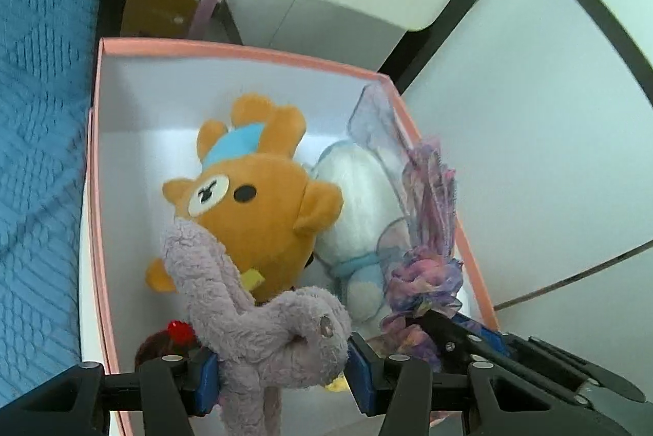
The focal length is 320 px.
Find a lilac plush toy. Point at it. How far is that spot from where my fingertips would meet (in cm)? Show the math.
Where the fingertips would meet: pixel (285, 349), depth ~ 13.1 cm
Lilac plush toy: pixel (289, 342), depth ~ 11.7 cm
Ahead = object depth - fingertip depth = 11.7 - 13.1 = -1.4 cm
Right of the fingertips ~ 0.2 cm
Down from the fingertips ~ -0.6 cm
Distance = sqrt(ahead**2 + right**2 + down**2) = sqrt((-1.4)**2 + 0.2**2 + (-0.6)**2) = 1.5 cm
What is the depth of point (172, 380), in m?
0.086
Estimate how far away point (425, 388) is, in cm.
7.8
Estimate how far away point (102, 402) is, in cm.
7.8
